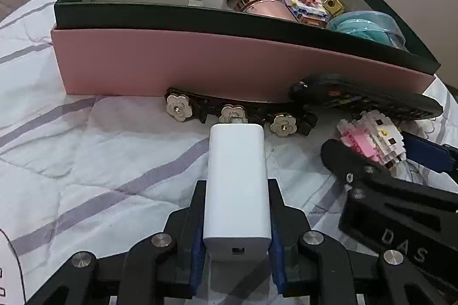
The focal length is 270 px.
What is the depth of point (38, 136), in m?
0.112
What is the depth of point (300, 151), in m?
0.153
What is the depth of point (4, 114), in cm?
11.0
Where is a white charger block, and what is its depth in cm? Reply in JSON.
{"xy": [236, 213], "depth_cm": 8.4}
